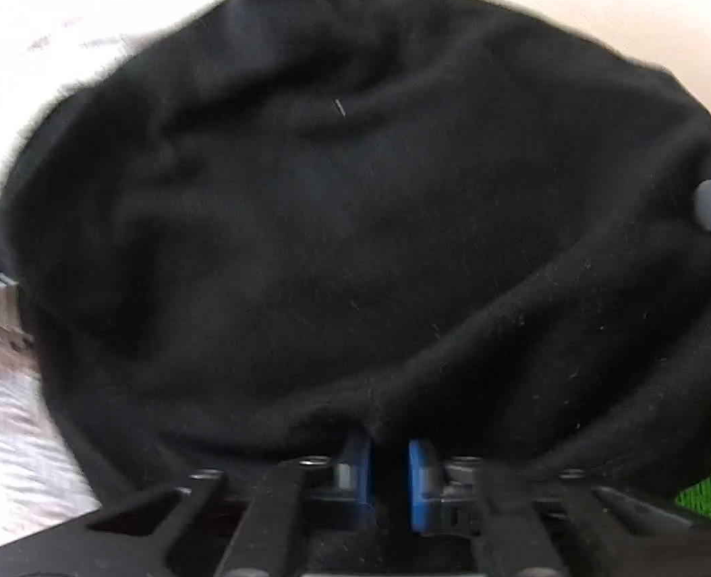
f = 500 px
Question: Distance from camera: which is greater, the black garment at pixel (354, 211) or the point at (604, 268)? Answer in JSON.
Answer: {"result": "black garment at pixel (354, 211)"}

